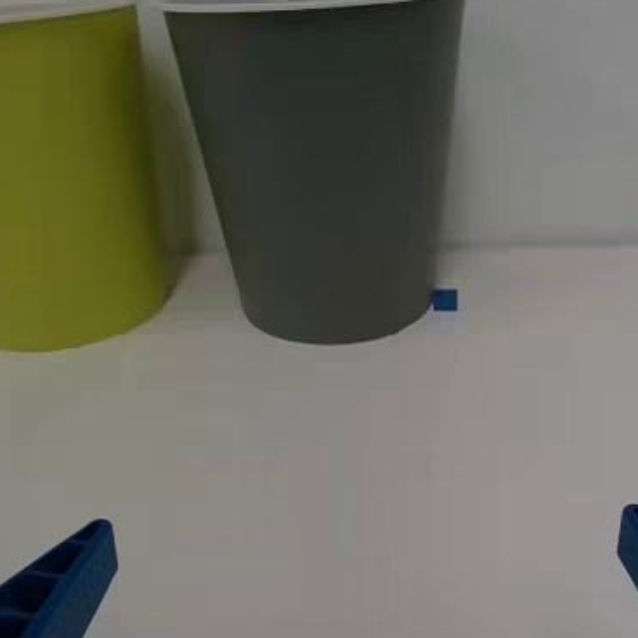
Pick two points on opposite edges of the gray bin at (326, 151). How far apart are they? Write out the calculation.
Physical size ~ 16.4 cm
Edges: (207, 172), (446, 157)
Size in the image = sqrt((446 - 207)**2 + (172 - 157)**2) = 239 px
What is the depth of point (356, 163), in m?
0.42
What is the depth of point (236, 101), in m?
0.41
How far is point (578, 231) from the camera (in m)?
0.63
